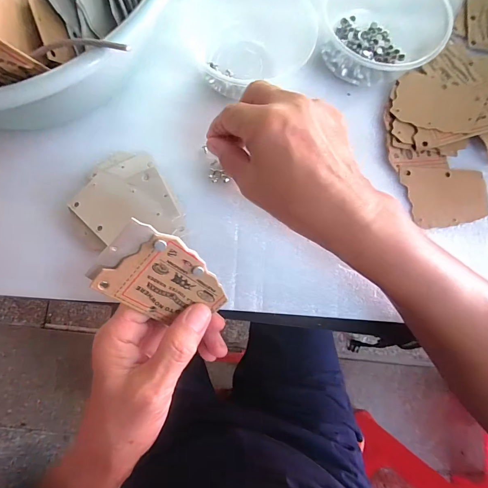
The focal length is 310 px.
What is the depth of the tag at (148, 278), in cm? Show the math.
Opposite edges: (106, 247), (218, 310)
Real size ≈ 8.1 cm
Size in pixels = √((218 - 106)² + (310 - 247)²) = 129 px
Distance from the camera = focal length · real size / size in pixels = 310 · 8.1 / 129 = 19.5 cm
